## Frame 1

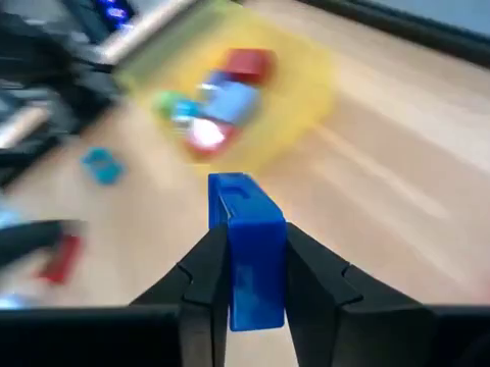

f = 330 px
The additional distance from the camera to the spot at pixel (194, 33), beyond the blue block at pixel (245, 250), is 42 centimetres.
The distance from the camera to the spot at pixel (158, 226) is 38 centimetres.
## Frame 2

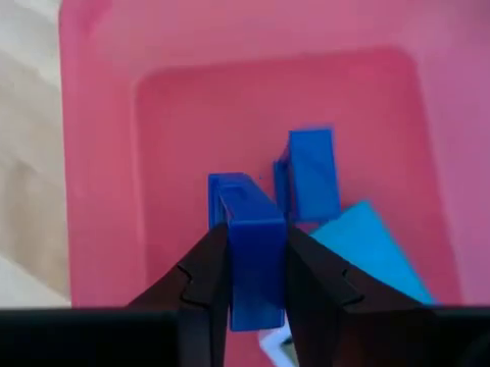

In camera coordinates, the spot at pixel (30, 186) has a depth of 18 centimetres.
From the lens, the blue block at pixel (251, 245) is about 9 centimetres away.
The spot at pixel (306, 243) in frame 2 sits 9 centimetres from the camera.
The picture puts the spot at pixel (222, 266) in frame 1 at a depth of 8 centimetres.
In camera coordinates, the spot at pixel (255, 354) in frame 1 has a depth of 28 centimetres.
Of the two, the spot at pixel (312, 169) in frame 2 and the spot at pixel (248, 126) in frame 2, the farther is the spot at pixel (248, 126) in frame 2.
